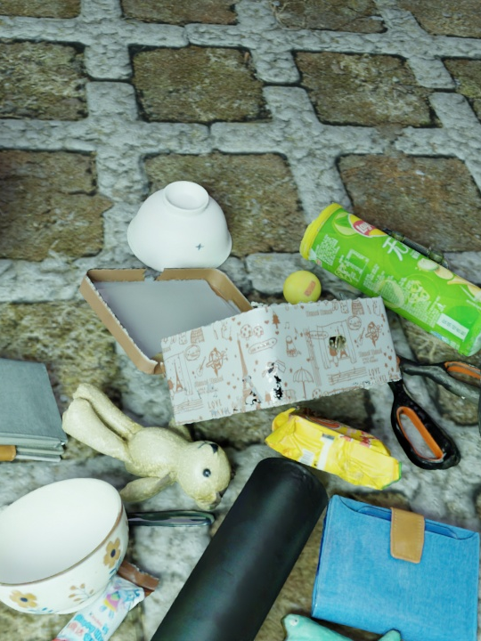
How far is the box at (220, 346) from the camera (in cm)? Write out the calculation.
Endpoints: (103, 324), (389, 324)
Physical size ≈ 25.9 cm
Size in pixels = 389 - 103 = 286 px
Focal length ≈ 820 px
Depth = focal length × physical size / size in pixels = 820 × 25.9 / 286 = 74.3 cm
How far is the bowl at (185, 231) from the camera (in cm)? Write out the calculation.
Endpoints: (127, 238), (232, 239)
Physical size ≈ 11.5 cm
Size in pixels = √((232 - 127)² + (239 - 238)²) = 105 px
Depth = focal length × physical size / size in pixels = 820 × 11.5 / 105 = 89.8 cm
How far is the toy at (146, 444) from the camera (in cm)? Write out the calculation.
Endpoints: (62, 417), (225, 492)
Physical size ≈ 15.3 cm
Size in pixels = √((225 - 62)² + (492 - 417)²) = 179 px
Depth = focal length × physical size / size in pixels = 820 × 15.3 / 179 = 70.1 cm
